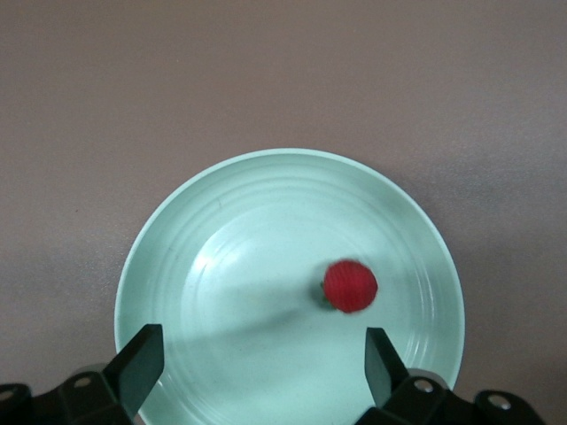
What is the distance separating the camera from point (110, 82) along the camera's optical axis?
0.225 m

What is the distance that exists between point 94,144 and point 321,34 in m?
0.166

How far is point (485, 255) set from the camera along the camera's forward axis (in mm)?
218

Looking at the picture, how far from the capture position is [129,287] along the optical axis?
19.8cm

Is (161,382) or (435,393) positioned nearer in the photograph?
(435,393)

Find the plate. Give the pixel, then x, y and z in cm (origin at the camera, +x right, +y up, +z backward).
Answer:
(222, 222), at (-4.0, -0.4, -21.4)

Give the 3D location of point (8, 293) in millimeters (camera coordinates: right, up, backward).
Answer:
(-182, -51, -223)

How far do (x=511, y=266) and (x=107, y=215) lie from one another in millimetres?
263

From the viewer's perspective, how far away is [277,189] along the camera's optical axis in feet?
0.691

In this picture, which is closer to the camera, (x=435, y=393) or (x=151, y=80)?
(x=435, y=393)

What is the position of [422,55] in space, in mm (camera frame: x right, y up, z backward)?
(89, 105, -223)

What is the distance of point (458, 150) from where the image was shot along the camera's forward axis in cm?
22.0

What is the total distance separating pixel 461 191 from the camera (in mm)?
219

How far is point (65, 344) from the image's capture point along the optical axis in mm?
222

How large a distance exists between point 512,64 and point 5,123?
0.335 metres

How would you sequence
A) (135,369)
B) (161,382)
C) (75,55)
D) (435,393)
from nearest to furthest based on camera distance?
(435,393), (135,369), (161,382), (75,55)

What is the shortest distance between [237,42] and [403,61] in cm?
10.9

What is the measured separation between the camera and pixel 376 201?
0.666 ft
